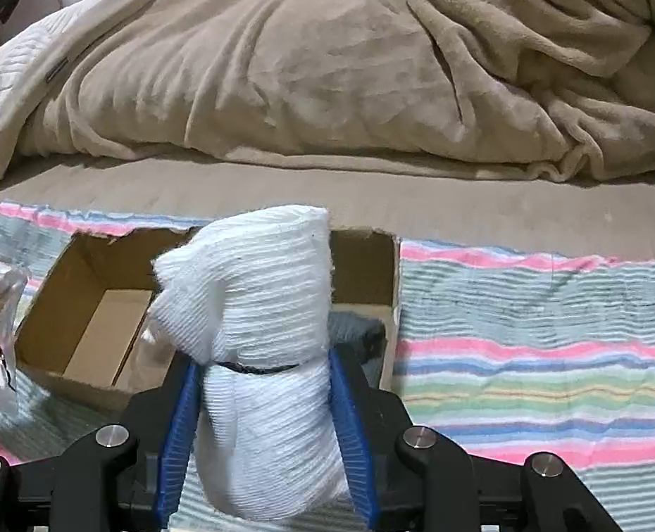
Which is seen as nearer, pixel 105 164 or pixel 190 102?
pixel 190 102

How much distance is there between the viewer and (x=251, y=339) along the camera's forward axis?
104 mm

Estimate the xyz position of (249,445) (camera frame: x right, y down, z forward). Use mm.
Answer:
(-18, 44, 98)

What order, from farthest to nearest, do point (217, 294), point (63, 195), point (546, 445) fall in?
1. point (63, 195)
2. point (546, 445)
3. point (217, 294)

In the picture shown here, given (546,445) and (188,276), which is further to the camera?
(546,445)

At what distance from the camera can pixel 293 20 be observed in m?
0.429

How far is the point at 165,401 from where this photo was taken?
0.279 ft

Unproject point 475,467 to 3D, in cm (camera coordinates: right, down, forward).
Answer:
(3.0, 3.9, 7.5)

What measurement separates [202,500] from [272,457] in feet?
0.539

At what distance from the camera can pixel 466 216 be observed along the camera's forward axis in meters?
0.403

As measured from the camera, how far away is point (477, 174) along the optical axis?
43.7 centimetres

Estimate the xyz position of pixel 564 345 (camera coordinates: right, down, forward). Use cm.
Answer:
(16.7, 5.6, 26.9)

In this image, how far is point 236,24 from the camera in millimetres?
455

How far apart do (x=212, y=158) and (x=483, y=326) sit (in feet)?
1.311

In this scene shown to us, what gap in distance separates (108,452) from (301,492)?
2.02 inches

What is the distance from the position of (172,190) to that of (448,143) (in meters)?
0.327

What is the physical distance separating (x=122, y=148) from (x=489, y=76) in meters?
0.490

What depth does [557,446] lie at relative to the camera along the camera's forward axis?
7.96 inches

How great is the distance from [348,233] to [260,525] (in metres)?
0.181

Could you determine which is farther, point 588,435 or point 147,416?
point 588,435

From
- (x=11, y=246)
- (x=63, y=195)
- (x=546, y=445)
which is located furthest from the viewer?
(x=63, y=195)

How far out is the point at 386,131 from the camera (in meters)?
0.437

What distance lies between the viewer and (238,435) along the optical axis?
0.327 feet
